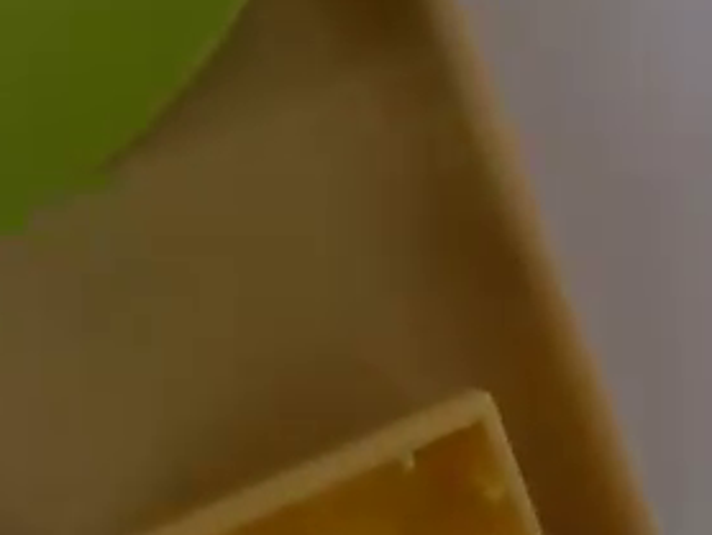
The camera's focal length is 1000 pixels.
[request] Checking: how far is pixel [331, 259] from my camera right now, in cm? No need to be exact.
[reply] Estimated at 10 centimeters.
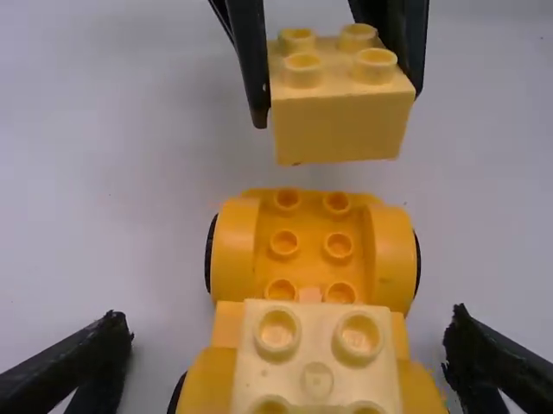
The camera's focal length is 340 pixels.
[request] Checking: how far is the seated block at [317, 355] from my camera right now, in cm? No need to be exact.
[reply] Estimated at 7 centimeters.
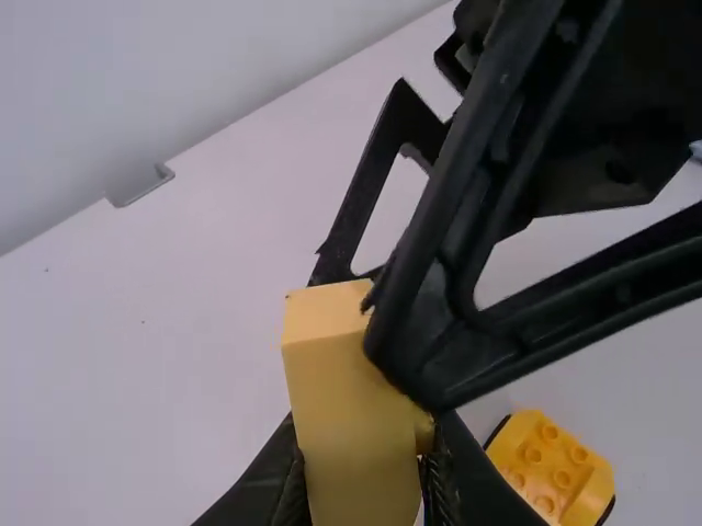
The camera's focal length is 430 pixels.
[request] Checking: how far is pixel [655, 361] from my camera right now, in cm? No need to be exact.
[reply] Estimated at 27 centimeters.
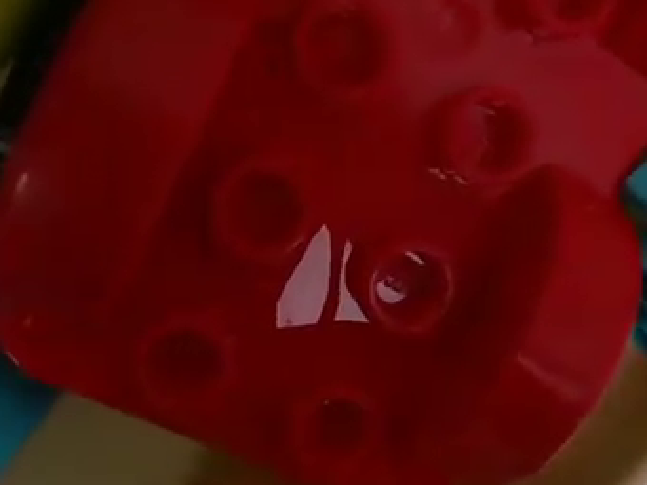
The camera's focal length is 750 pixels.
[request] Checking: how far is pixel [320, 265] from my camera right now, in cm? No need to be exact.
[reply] Estimated at 7 centimeters.
